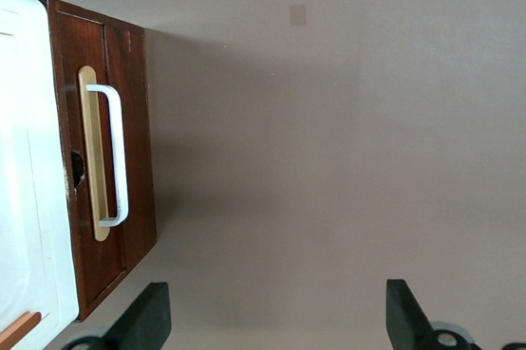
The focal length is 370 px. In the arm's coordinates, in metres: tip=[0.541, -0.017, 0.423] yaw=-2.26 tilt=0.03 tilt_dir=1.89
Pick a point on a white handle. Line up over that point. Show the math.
White handle: pixel (115, 112)
Going straight down, the gripper lands at: (298, 132)
Error right in the image ≈ -0.206 m
Error up in the image ≈ 0.048 m
Image right, in the arm's axes = (cos(yaw), sin(yaw)) = (cos(-2.26), sin(-2.26)) = (-0.636, -0.772)
Image up, in the arm's axes = (-sin(yaw), cos(yaw)) = (0.772, -0.636)
Move = error right × image right + error up × image up = -0.206 × (-0.636, -0.772) + 0.048 × (0.772, -0.636) = (0.168, 0.129) m
New position = tip + move = (0.541, -0.017) + (0.168, 0.129) = (0.709, 0.112) m
Distance to move = √(0.168² + 0.129²) = 0.212 m
Already lined up (within 0.02 m)? 0.212 ≥ 0.02, so no
